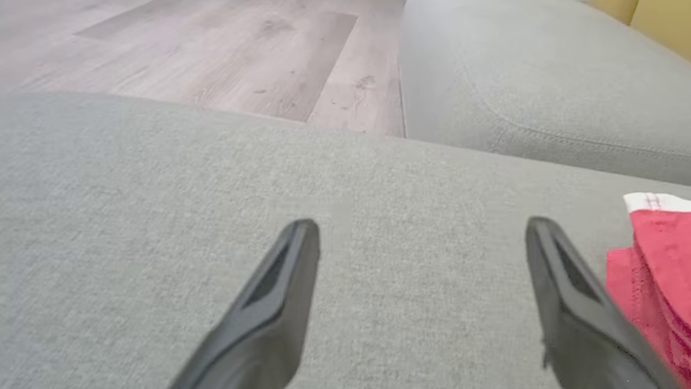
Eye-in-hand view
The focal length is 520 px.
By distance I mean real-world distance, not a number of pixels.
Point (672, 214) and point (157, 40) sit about 1624 mm from each other.
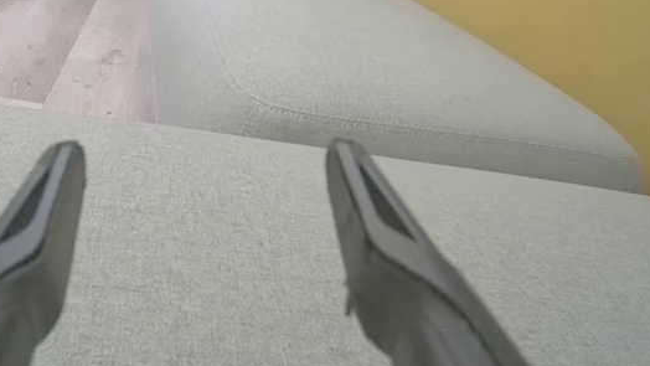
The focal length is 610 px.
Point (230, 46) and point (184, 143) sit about 381 mm from each other.
